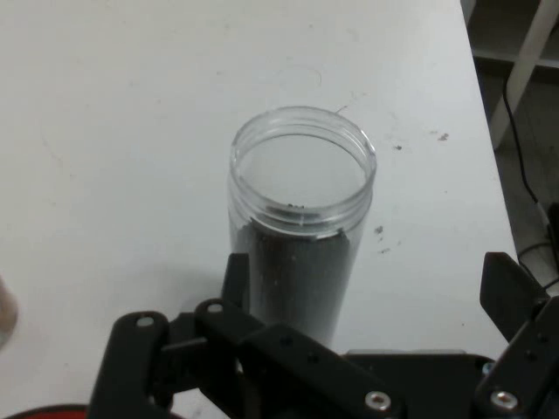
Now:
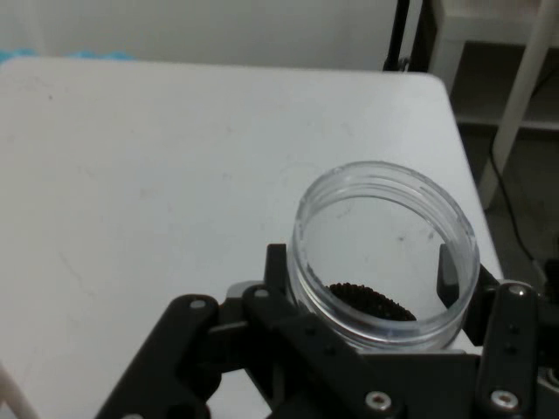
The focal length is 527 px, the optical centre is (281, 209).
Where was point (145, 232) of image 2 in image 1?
[132, 126]
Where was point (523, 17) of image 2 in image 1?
out of view
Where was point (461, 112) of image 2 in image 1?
[478, 45]
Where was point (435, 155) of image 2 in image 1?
[444, 67]
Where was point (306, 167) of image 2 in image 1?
[305, 72]
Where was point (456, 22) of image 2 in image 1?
out of view
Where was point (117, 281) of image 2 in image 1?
[100, 171]
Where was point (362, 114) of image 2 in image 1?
[370, 22]
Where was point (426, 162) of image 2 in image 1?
[434, 73]
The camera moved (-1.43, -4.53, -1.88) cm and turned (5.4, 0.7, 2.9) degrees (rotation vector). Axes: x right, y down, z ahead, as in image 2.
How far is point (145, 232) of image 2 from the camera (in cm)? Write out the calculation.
In image 1: (132, 126)
Lens distortion: small
Corrected for the turn = (132, 126) rotated by (-5.4, -0.7, -2.9) degrees = (124, 184)
Disparity in y = 184 - 232 = -48 px
Pixels from centre = 184 - 209 = -25 px
Depth = (focal length * move down - pixels from centre * move ahead) / disparity = (527 * (-4.53) - (-25) * (-1.88)) / (-48) = (-2387.31 - 47) / (-48) = -2434.31 / (-48) = 50.7 cm
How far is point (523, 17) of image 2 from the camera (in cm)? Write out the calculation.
In image 1: out of view, so can't triangulate
Estimated depth ≈ 105.1 cm
